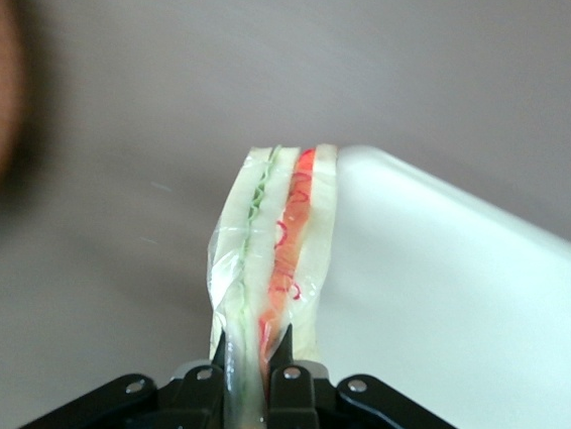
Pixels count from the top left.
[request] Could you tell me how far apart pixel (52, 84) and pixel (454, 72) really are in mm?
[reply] 281 millimeters
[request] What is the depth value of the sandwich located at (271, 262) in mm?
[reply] 144 millimeters
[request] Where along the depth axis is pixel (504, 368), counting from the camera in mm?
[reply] 304 millimeters
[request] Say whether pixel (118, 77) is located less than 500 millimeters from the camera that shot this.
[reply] yes
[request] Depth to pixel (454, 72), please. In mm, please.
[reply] 265 millimeters
